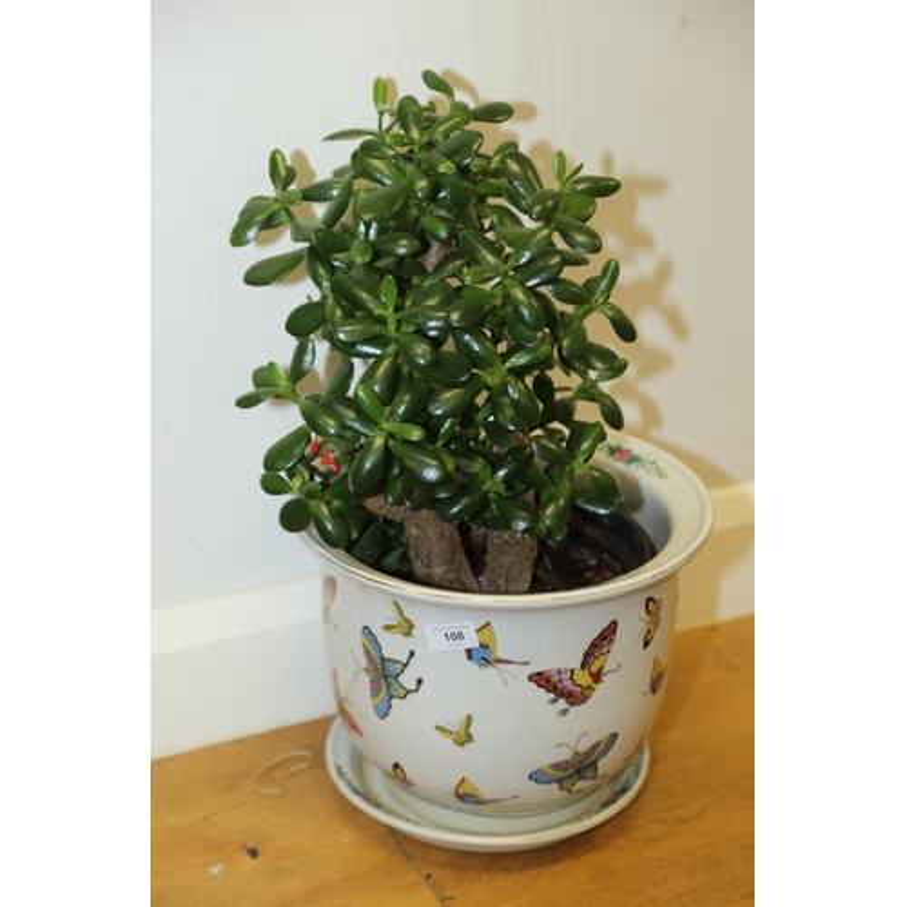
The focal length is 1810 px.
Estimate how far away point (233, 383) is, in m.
1.602
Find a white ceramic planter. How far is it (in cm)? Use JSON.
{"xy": [510, 686], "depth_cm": 142.8}
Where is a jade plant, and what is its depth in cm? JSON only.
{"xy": [441, 343], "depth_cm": 140.8}
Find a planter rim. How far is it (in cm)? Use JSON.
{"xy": [659, 566], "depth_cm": 143.0}
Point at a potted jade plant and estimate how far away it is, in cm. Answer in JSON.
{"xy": [470, 479], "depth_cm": 144.0}
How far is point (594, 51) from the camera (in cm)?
163.1
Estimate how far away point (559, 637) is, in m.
1.419
